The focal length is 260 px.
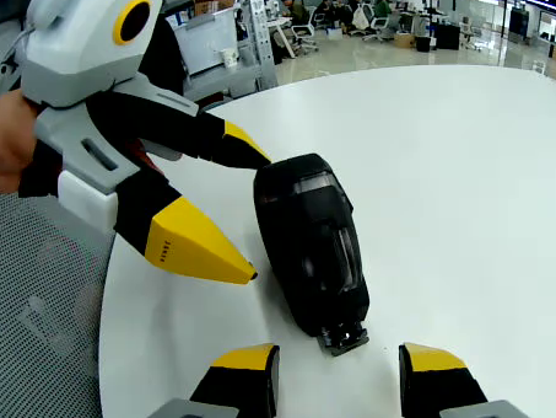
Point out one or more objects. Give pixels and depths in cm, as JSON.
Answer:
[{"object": "tape measure", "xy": [316, 239], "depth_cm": 11.7}]

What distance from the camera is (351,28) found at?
454.6 centimetres

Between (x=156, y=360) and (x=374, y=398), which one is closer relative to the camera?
(x=374, y=398)

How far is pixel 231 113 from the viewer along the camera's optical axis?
443 millimetres

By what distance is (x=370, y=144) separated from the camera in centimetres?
27.9

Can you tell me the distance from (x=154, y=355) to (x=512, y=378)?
25.2cm

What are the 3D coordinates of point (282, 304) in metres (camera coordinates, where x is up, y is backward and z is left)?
(-0.065, -0.171, -0.002)

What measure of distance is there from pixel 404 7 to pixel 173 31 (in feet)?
17.203

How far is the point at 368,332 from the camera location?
0.462 feet

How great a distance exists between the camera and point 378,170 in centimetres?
24.4

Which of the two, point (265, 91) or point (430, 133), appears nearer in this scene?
point (430, 133)

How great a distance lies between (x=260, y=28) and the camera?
30.44 inches

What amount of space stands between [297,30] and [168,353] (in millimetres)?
5155

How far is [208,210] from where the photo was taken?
262 mm

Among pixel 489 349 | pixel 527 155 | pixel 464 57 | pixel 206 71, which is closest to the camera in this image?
pixel 489 349

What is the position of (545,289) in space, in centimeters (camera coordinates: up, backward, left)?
(-5.9, -10.9, -19.6)

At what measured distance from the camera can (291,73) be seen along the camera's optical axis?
3.306 meters

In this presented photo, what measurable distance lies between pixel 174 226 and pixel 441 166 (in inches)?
9.83
